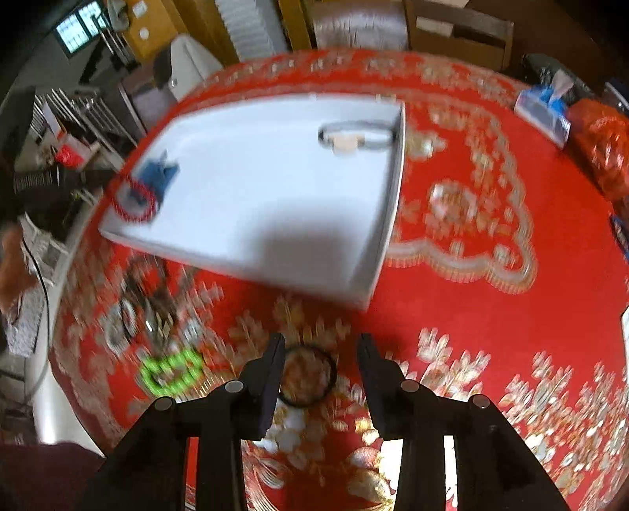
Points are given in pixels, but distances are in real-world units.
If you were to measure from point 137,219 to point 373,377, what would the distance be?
0.997 feet

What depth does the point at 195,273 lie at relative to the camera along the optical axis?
19.4cm

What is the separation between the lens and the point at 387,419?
0.217ft

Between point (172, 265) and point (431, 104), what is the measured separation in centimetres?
36.6

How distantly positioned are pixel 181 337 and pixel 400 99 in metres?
0.371

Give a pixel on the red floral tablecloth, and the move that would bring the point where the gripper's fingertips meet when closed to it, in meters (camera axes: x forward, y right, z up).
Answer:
(491, 197), offset (0.043, 0.160, 0.112)

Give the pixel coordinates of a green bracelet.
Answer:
(171, 372)

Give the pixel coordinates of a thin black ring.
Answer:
[307, 375]

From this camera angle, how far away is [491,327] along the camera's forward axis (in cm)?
13.7

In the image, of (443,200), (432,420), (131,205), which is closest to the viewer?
(432,420)

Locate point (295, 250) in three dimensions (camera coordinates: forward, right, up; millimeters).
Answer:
(182, -17, 22)

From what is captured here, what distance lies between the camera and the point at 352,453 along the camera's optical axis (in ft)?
0.413

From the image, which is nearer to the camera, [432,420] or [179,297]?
[432,420]

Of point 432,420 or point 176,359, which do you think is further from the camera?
point 176,359

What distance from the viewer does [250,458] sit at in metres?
0.133

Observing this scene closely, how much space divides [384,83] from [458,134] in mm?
153

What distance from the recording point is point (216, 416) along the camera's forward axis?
61mm

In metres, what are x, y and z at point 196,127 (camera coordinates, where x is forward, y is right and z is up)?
(0.281, -0.183, 0.228)

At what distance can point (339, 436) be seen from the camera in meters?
0.132

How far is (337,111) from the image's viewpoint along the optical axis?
220 millimetres
